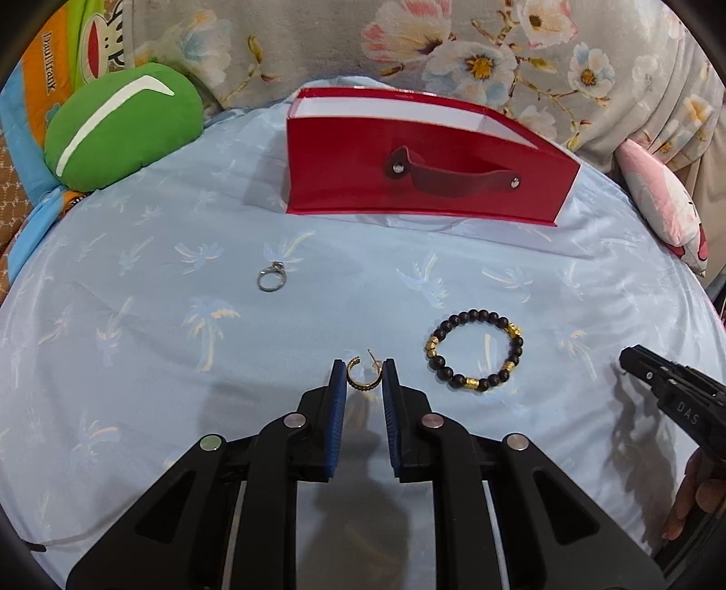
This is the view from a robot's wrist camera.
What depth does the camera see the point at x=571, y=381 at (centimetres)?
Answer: 14.8 centimetres, roughly.
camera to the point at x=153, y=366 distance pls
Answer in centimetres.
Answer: Close to 13.3 centimetres.
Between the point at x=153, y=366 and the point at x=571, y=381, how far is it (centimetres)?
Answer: It's about 27.6 centimetres.
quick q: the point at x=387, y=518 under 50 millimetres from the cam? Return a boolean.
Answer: false
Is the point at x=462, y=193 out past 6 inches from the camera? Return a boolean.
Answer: true
